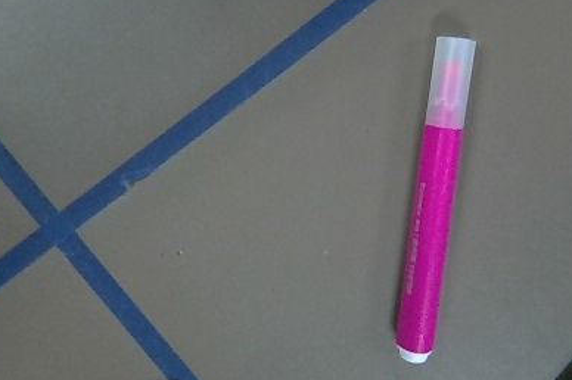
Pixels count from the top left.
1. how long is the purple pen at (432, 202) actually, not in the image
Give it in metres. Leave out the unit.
0.126
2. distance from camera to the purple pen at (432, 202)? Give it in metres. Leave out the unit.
0.259
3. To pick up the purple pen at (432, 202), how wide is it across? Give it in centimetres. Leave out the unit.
1.5
